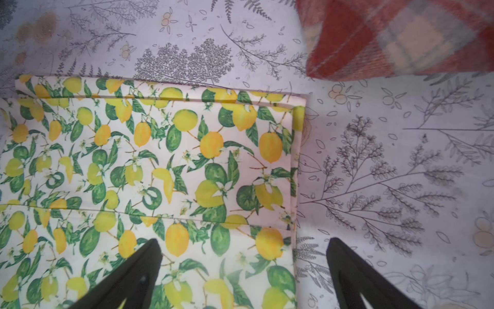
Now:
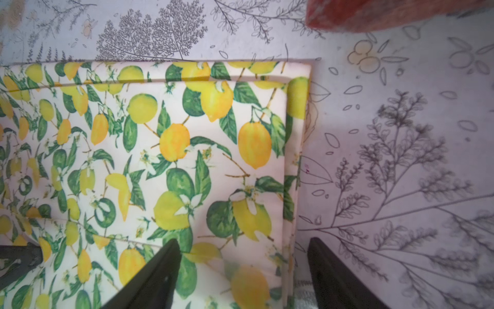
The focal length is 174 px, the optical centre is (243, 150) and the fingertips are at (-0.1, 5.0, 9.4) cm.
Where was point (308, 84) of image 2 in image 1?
[304, 110]
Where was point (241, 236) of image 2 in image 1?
[261, 208]
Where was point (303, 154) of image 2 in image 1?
[301, 153]
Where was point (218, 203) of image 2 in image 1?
[244, 187]
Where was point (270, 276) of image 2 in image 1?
[283, 230]
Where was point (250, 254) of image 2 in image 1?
[268, 219]
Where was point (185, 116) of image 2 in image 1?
[220, 126]
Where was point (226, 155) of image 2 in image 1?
[250, 154]
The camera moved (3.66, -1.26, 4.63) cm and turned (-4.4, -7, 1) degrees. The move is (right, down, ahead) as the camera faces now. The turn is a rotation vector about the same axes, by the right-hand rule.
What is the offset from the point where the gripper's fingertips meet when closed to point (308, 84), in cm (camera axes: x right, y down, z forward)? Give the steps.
Same point in image 1: (304, 110)
Lens distortion: small
Corrected for the turn = (304, 110) rotated by (4.4, 7, -1) degrees = (330, 92)
Disparity in x = 330 − 308 = 22 px
Pixels from centre = 330 − 243 = 87 px
Depth = (focal length × move right − pixels from centre × move ahead) ÷ disparity = (174 × 3.66 − 87 × 4.63) ÷ 22 = (636.84 − 402.81) ÷ 22 = 234.03 ÷ 22 = 10.6 cm
Right of the camera ≈ 4.0 cm
Down from the camera ≈ -3.8 cm
Offset = (right, down, depth) − fingertips = (4.0, -3.8, 10.6) − (-0.1, 5.0, 9.4) = (4.1, -8.8, 1.2) cm
Between the fingers? no
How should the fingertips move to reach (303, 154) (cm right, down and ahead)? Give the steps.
Same point in image 1: (301, 153)
Lens distortion: small
Corrected for the turn = (301, 153) rotated by (4.4, 7, -1) degrees = (326, 138)
Disparity in x = 326 − 303 = 23 px
Pixels from centre = 326 − 243 = 83 px
Depth = (focal length × move right − pixels from centre × move ahead) ÷ disparity = (174 × 3.66 − 83 × 4.63) ÷ 23 = (636.84 − 384.29) ÷ 23 = 252.55 ÷ 23 = 11.0 cm
Right of the camera = (x − centre x) × depth ÷ focal length = (303 − 243) × 11.0 ÷ 174 = 3.8 cm
Down from the camera = (y − centre y) × depth ÷ focal length = (154 − 150) × 11.0 ÷ 174 = 0.3 cm
Offset = (right, down, depth) − fingertips = (3.8, 0.3, 11.0) − (-0.1, 5.0, 9.4) = (3.9, -4.7, 1.6) cm
Between the fingers? no
